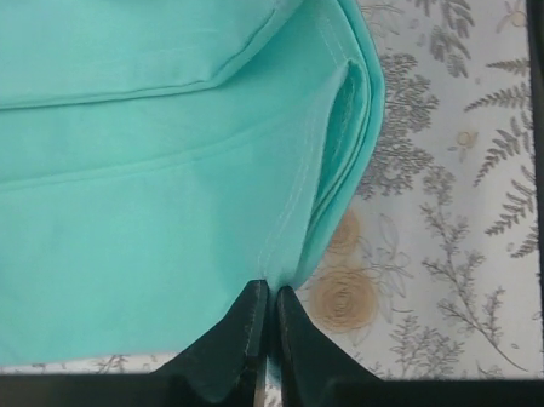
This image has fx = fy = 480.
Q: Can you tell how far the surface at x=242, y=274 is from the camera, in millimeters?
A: About 276 mm
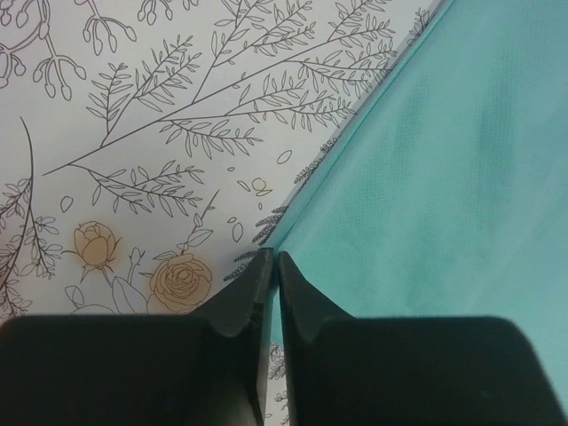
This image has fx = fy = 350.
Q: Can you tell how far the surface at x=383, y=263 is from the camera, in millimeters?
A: About 178 mm
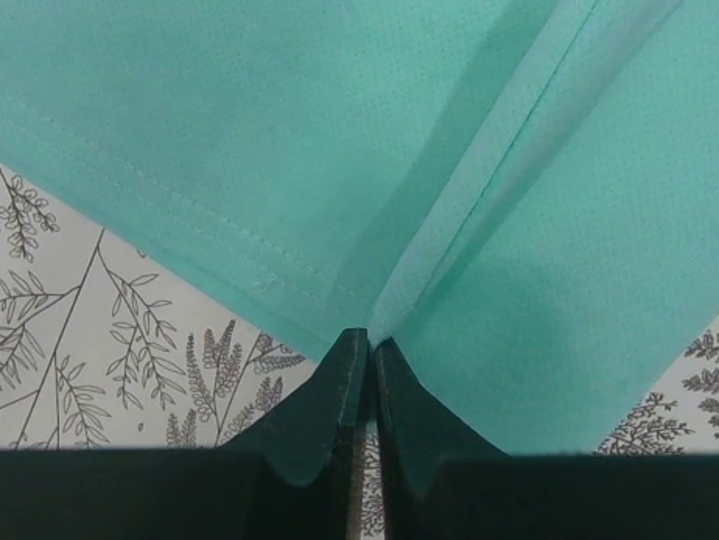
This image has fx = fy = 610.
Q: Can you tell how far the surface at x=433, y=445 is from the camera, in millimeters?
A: About 79 mm
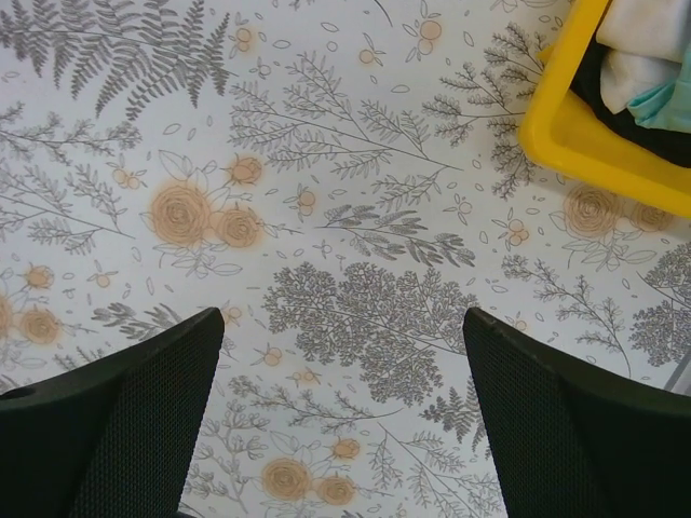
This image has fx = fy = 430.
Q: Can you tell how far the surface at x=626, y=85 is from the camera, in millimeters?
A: About 242 mm
